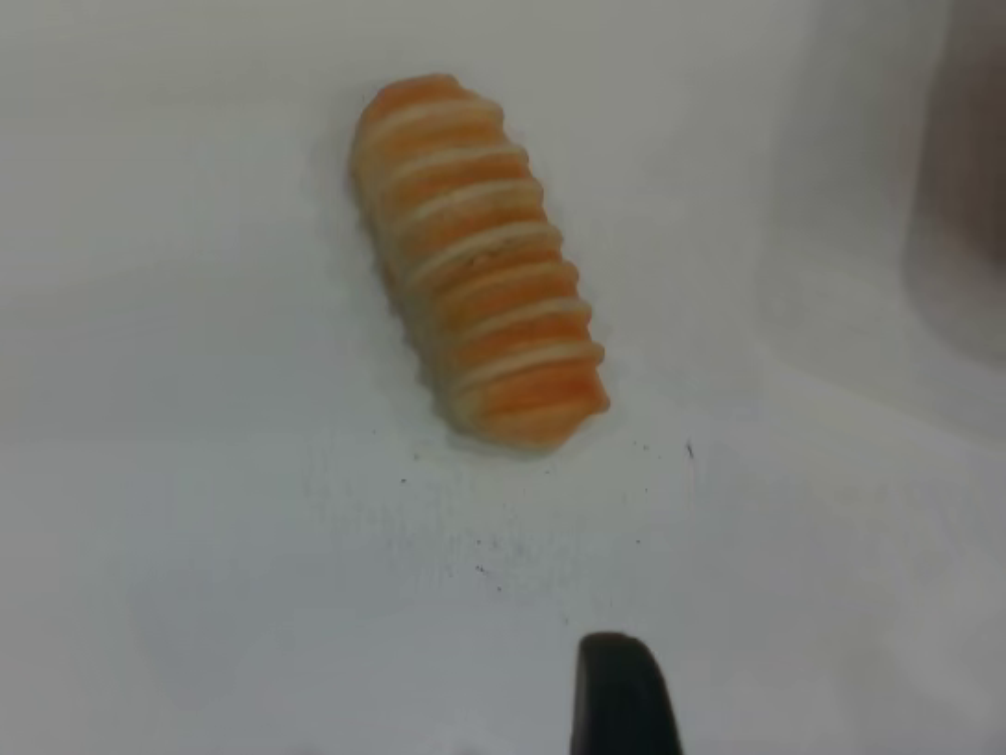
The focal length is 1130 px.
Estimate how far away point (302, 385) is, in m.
0.415
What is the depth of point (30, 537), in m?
0.389
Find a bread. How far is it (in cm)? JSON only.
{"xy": [481, 282], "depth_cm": 39.0}
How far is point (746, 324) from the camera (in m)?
0.441
